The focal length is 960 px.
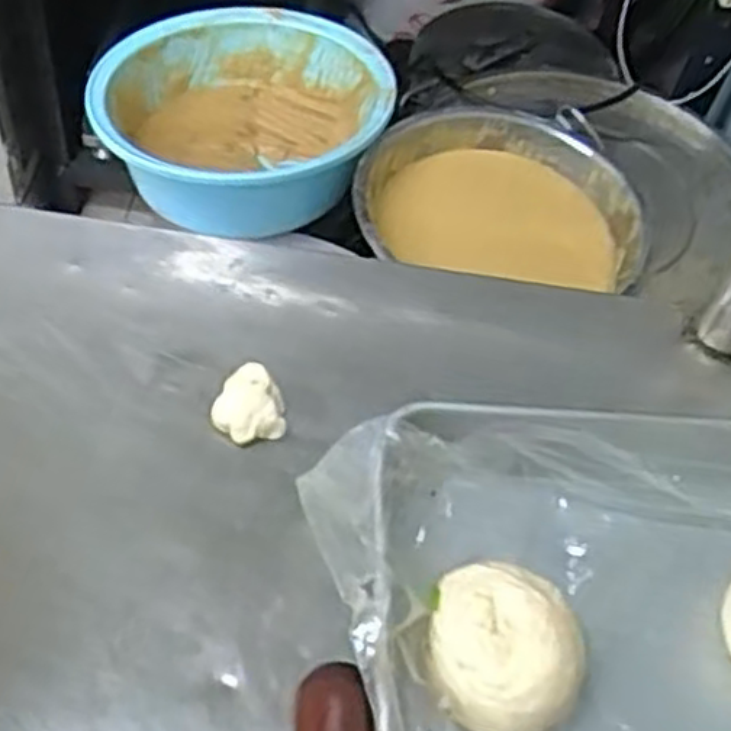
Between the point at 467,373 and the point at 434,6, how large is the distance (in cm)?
118.6

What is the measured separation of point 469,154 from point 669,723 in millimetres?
797

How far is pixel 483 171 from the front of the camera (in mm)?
1157

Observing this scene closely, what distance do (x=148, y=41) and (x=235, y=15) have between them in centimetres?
13.1

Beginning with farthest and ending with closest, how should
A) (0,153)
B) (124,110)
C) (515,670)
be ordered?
1. (0,153)
2. (124,110)
3. (515,670)

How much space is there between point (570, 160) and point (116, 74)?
1.905ft

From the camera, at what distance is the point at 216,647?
46.7 centimetres

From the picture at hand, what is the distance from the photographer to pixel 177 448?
0.519 m

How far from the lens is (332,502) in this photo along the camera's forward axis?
471 millimetres

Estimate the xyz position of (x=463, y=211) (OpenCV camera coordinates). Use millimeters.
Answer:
(116, -185, 1147)

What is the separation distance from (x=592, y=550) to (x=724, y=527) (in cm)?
7.3

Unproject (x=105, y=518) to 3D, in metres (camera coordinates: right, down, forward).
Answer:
(-0.133, 0.077, 0.489)

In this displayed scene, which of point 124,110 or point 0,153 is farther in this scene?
point 0,153

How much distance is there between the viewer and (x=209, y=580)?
0.484m

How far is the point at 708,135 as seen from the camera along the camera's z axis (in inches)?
50.92

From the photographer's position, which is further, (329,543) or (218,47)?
(218,47)

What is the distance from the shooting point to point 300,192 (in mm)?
1082

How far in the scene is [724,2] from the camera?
1.135 metres

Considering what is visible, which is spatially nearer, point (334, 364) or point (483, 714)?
point (483, 714)

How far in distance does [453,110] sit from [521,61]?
0.384 metres

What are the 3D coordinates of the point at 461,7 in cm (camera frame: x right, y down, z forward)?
(17.0, -62.7, 164.7)

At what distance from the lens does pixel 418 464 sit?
1.560 feet

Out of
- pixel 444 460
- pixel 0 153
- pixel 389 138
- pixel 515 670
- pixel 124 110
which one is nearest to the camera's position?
pixel 515 670
